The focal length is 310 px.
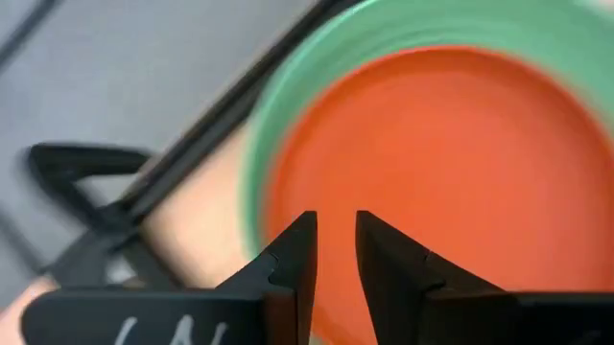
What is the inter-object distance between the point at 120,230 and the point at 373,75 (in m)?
0.202

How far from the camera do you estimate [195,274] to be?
0.238 meters

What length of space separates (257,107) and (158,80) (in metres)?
1.056

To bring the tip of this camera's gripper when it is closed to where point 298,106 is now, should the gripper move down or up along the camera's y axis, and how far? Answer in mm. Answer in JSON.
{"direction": "up", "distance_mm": 61}

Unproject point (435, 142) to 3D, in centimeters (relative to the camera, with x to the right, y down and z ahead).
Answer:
(7.6, -2.0, 18.7)

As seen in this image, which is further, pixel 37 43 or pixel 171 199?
pixel 37 43

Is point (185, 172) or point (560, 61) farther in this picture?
point (185, 172)

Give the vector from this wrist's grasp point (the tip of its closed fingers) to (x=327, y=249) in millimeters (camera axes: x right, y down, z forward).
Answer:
(2, 29, 93)

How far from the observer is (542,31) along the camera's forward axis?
169mm

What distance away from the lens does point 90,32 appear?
3.699ft

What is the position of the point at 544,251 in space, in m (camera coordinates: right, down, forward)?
(0.132, 0.042, 0.172)

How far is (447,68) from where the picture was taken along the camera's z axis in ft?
0.599

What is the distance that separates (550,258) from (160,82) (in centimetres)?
120.0

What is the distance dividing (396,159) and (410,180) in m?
0.015

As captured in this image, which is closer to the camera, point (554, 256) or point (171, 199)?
point (554, 256)

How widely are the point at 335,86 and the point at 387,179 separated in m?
0.066

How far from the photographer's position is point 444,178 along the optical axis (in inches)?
7.32

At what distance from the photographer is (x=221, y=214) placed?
231 mm

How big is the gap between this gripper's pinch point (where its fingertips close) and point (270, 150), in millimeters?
98

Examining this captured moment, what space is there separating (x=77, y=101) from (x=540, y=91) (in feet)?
4.639

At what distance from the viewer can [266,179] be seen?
0.199 metres

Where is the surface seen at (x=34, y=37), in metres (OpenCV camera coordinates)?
(-1.039, -0.521, 1.161)

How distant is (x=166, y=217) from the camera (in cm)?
23.9

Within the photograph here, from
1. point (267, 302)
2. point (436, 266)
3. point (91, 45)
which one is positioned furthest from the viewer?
point (91, 45)

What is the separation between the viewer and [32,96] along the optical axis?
3.853 ft

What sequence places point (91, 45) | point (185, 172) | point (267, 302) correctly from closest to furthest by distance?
point (267, 302) < point (185, 172) < point (91, 45)

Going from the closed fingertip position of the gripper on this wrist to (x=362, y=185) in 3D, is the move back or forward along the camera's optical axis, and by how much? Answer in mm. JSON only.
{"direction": "forward", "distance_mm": 87}
